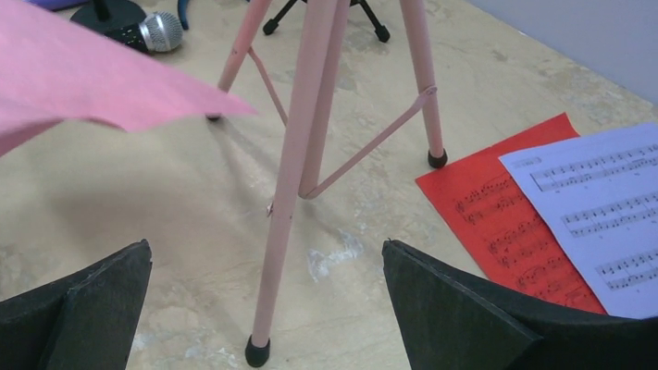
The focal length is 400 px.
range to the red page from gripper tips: 13.5 inches
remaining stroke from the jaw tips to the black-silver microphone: 15.3 inches
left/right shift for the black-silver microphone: 5.5 inches to the left
